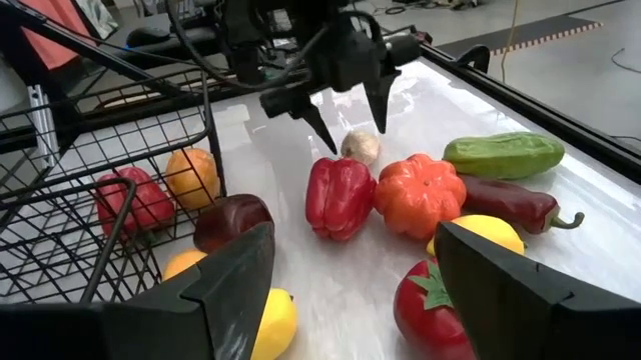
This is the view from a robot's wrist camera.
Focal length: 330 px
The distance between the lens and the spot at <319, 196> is 0.315 m.
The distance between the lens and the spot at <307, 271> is 0.312 m.
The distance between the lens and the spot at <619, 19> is 3.303 m.
